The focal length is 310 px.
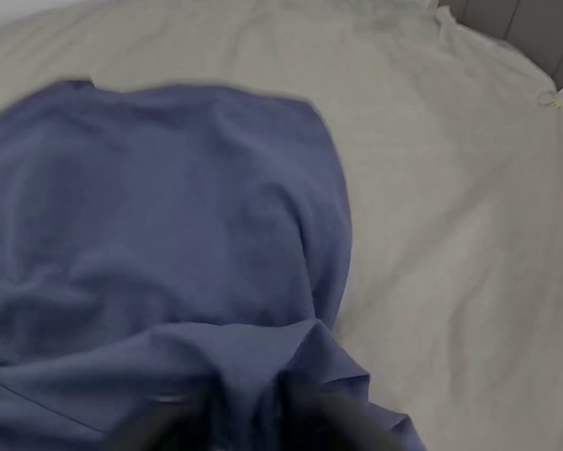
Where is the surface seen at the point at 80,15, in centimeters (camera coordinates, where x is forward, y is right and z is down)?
(45.5, -39.3, -43.7)

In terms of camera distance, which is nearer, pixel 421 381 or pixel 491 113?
pixel 421 381

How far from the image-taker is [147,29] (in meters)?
0.367

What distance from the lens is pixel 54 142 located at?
0.606ft

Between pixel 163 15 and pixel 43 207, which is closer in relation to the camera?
pixel 43 207

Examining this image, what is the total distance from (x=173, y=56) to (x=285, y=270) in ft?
0.944

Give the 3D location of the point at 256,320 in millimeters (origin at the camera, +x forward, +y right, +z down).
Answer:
(139, -11, 44)

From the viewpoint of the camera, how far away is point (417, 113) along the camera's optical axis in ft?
0.889

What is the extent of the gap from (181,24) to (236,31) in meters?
0.095

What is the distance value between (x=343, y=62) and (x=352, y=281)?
0.862 ft

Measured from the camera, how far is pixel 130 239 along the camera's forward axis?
0.158 meters

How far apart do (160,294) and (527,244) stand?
0.834 feet

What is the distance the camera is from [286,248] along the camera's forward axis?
6.04 inches

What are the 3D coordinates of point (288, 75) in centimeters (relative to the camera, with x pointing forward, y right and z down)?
(28.9, 1.0, -14.8)

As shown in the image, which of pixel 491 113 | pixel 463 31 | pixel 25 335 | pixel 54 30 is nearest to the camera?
pixel 25 335

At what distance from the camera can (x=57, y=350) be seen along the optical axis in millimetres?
125

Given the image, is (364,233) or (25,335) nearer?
(25,335)

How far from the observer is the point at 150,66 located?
28.9 centimetres

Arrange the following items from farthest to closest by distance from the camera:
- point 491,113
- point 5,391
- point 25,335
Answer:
point 491,113
point 25,335
point 5,391

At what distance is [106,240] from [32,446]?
120mm

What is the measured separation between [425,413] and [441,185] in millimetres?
157

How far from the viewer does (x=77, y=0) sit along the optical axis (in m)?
0.624

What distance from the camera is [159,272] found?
0.148 m
